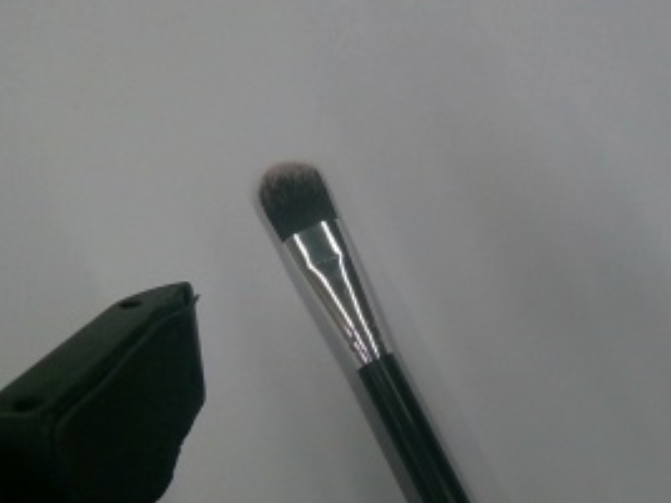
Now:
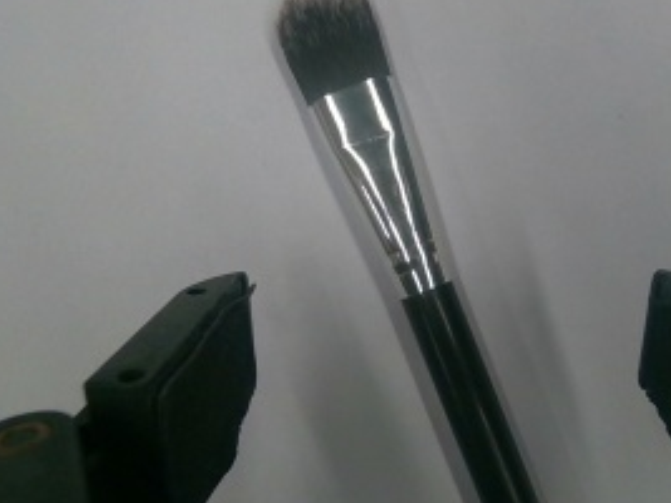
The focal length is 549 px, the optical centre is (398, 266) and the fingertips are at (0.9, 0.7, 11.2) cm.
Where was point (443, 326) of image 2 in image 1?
[390, 387]
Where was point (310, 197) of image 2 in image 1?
[287, 309]
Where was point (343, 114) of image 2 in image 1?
[306, 245]
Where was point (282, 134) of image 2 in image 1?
[264, 267]
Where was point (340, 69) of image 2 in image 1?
[302, 216]
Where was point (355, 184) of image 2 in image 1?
[319, 294]
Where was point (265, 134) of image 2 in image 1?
[251, 266]
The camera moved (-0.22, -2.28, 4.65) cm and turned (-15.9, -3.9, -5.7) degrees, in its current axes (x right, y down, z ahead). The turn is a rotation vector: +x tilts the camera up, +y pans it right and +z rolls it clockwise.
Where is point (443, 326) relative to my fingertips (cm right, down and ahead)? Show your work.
Match in image 1: (390, 387)
Lens distortion: small
With the camera's turn undone = (390, 387) rotated by (15.9, 3.9, 5.7) degrees = (423, 233)
Shift in y = 233 - 326 = -93 px
Pixels from centre = 233 - 266 = -33 px
Depth = (focal length * move down - pixels from centre * move ahead) / shift = (549 * (-2.28) - (-33) * 4.65) / (-93) = (-1251.72 - (-153.45)) / (-93) = -1098.27 / (-93) = 11.8 cm
Right of the camera = (x - centre x) * depth / focal length = (443 - 398) * 11.8 / 549 = 1.0 cm
Down from the camera = (y - centre y) * depth / focal length = (326 - 266) * 11.8 / 549 = 1.3 cm
Offset = (right, down, depth) - fingertips = (1.0, 1.3, 11.8) - (0.9, 0.7, 11.2) = (0.1, 0.6, 0.6) cm
Is that point where the fingertips would close? yes
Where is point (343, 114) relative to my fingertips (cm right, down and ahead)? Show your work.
Match in image 1: (306, 245)
Lens distortion: small
With the camera's turn undone = (306, 245) rotated by (15.9, 3.9, 5.7) degrees = (351, 80)
Shift in y = 80 - 114 = -34 px
Pixels from centre = 80 - 266 = -186 px
Depth = (focal length * move down - pixels from centre * move ahead) / shift = (549 * (-2.28) - (-186) * 4.65) / (-34) = (-1251.72 - (-864.9)) / (-34) = -386.82 / (-34) = 11.4 cm
Right of the camera = (x - centre x) * depth / focal length = (343 - 398) * 11.4 / 549 = -1.1 cm
Down from the camera = (y - centre y) * depth / focal length = (114 - 266) * 11.4 / 549 = -3.2 cm
Offset = (right, down, depth) - fingertips = (-1.1, -3.2, 11.4) - (0.9, 0.7, 11.2) = (-2.0, -3.9, 0.2) cm
Is that point where the fingertips would close? no
